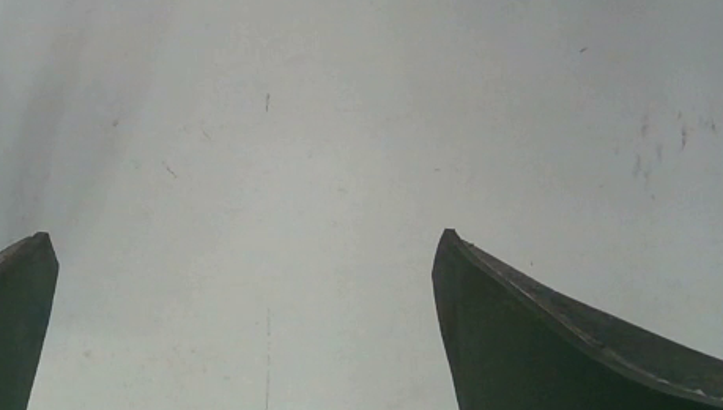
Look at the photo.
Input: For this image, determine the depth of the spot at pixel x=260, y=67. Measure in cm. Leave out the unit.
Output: 36.5
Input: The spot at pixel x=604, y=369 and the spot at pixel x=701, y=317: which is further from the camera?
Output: spot at pixel x=701, y=317
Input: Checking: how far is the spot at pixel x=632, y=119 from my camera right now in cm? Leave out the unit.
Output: 29.1
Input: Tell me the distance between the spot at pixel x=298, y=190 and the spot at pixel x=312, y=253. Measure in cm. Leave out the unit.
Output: 3.3
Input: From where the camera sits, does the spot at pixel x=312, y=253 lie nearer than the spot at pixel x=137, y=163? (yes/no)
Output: yes
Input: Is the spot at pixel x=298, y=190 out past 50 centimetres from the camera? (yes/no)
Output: no
